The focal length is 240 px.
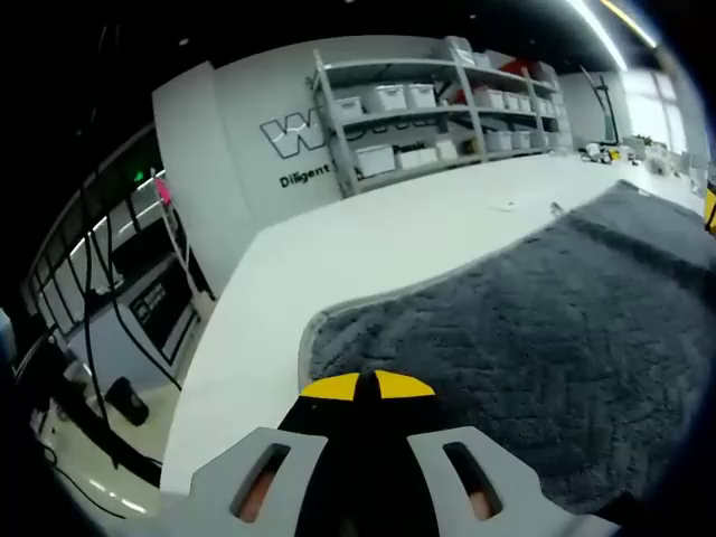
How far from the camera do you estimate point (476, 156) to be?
2146 millimetres

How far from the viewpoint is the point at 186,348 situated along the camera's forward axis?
4.761 feet

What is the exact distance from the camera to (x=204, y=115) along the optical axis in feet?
5.080

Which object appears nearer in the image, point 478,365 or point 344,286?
point 478,365

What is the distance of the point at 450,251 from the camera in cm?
25.1

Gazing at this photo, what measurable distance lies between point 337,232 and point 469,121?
3.184 metres

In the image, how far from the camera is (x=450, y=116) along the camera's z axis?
2.488 metres

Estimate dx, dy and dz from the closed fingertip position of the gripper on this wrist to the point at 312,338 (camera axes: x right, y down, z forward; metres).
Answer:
(-0.033, 0.001, 0.040)

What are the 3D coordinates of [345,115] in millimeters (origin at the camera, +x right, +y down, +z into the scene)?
(-146, -1310, 1768)

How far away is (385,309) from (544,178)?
1.955ft

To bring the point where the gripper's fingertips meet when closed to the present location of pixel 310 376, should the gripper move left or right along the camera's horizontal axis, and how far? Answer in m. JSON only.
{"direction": "left", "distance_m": 0.029}

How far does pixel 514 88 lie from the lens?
2418mm

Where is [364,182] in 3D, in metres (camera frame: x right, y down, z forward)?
(0.018, -0.728, 1.981)

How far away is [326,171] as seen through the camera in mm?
2328

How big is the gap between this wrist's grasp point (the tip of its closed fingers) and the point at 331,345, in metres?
0.035

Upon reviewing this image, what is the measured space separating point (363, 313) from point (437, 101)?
3192mm

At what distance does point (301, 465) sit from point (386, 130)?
9.259 feet

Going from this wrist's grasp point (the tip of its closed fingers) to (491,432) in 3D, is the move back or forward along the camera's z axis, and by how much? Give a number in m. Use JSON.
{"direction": "back", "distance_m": 0.049}

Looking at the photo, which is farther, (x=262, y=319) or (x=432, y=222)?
(x=432, y=222)

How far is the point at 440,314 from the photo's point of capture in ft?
0.519

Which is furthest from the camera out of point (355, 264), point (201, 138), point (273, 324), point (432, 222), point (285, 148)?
point (285, 148)

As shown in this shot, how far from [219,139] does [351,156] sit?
130.5 cm

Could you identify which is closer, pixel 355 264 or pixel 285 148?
pixel 355 264

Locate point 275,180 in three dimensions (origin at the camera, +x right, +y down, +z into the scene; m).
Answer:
(-0.868, -0.868, 2.182)

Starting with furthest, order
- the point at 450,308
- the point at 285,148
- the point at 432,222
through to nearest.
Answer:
the point at 285,148
the point at 432,222
the point at 450,308

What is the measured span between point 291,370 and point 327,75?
2.269 metres

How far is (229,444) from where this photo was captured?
0.100 meters
